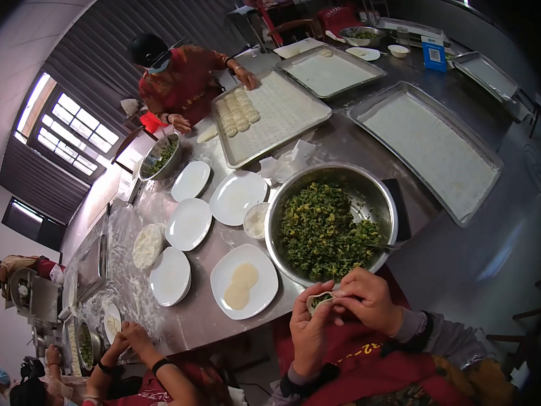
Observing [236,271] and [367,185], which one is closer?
[367,185]

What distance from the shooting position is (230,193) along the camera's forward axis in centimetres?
61.5

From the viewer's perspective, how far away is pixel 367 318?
0.242m

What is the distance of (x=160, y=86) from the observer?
2.713ft

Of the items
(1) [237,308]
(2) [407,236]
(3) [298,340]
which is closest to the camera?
(3) [298,340]

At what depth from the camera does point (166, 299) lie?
0.521 metres

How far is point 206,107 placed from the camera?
0.978m

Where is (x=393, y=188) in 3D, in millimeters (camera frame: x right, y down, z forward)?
(313, -42, 462)

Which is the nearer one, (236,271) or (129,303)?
(236,271)

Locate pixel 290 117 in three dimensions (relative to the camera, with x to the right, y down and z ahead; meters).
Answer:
(0.076, -0.313, 0.714)

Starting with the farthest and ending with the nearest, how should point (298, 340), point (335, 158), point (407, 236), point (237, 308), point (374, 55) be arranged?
point (374, 55)
point (335, 158)
point (237, 308)
point (407, 236)
point (298, 340)

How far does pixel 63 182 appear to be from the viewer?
2.220m

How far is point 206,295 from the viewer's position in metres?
0.535

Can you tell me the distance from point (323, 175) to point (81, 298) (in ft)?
4.676

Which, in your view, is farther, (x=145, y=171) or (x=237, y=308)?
(x=145, y=171)

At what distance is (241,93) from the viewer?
892 millimetres

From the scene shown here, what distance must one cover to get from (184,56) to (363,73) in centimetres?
83.5

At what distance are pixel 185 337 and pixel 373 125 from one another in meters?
0.863

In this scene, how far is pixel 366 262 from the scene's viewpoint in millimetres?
399

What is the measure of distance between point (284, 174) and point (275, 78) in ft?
1.978

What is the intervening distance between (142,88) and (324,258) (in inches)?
44.00

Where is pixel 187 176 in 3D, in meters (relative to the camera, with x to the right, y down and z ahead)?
(-0.306, -0.104, 0.727)

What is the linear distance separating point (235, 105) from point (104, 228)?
40.07 inches
